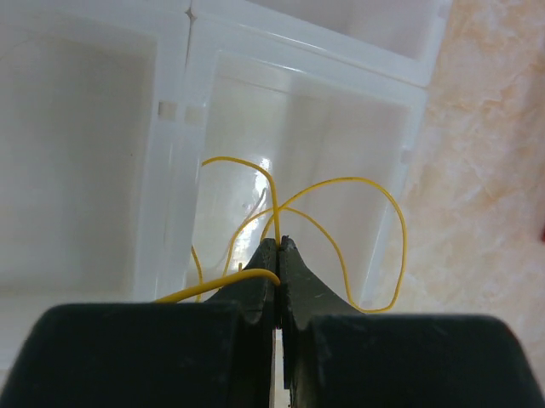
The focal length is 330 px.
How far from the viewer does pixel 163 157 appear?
5.03 inches

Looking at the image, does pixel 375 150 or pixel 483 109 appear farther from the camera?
pixel 483 109

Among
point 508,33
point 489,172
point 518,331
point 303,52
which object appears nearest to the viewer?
point 303,52

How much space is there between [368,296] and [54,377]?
0.18 m

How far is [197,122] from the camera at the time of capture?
0.13 meters

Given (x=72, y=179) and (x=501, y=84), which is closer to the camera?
(x=72, y=179)

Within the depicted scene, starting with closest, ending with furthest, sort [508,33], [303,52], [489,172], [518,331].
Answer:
[303,52], [508,33], [489,172], [518,331]

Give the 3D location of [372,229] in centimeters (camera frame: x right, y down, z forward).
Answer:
(5.3, 1.4, 18.5)

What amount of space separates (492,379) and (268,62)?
0.13 metres

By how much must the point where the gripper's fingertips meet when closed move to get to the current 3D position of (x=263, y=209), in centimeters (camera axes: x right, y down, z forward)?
(-1.1, -1.6, 9.0)

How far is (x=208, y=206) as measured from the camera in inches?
8.75

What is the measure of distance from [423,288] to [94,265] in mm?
297

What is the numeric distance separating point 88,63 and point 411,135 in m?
0.17

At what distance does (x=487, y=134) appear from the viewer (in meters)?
0.31

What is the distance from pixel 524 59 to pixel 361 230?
257mm

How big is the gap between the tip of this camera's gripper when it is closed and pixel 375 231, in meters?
0.07

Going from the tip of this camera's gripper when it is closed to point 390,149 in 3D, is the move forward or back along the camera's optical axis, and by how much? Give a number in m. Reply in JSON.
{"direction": "forward", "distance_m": 0.027}

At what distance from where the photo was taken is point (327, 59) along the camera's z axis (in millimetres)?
144

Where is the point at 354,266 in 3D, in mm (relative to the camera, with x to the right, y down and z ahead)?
(46, 36, 195)

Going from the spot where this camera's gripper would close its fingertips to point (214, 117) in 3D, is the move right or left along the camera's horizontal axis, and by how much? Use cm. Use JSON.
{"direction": "left", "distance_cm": 4.0}

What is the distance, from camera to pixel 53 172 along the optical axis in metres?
0.18

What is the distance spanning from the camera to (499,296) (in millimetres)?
395

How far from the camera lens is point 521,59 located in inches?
11.81

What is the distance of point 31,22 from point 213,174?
0.12 meters

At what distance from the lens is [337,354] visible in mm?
31

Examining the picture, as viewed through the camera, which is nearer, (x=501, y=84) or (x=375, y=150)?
(x=375, y=150)

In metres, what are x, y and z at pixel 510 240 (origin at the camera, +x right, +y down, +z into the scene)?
(0.264, 0.040, 0.372)
